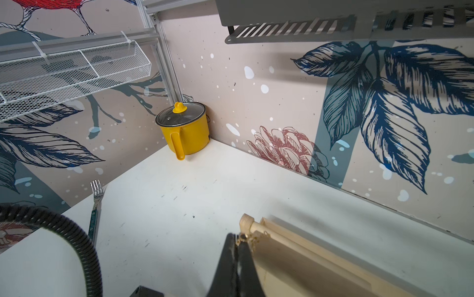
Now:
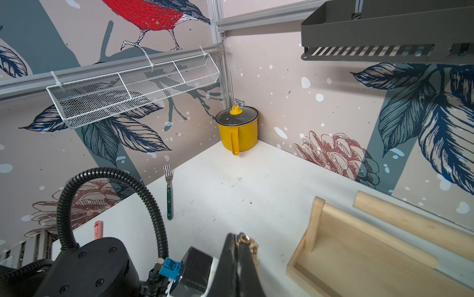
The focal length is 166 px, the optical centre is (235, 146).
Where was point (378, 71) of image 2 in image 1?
[317, 56]
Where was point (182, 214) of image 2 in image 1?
[107, 243]
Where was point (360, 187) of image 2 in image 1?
[310, 185]
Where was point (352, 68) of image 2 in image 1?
[291, 54]
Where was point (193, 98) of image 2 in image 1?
[127, 96]
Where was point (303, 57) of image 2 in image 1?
[227, 40]
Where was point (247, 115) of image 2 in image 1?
[194, 112]
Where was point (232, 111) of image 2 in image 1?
[174, 109]
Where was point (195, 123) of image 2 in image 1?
[134, 125]
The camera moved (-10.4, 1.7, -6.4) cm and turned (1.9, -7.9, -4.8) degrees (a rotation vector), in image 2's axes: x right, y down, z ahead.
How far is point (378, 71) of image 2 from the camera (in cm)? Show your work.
Same point in image 1: (317, 56)
Lens distortion: small, but non-square pixels can throw off triangulation
Estimated depth ≈ 39.0 cm
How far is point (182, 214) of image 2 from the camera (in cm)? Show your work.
Same point in image 1: (107, 243)
Lens distortion: small, but non-square pixels can throw off triangulation
Estimated depth ≈ 47.5 cm
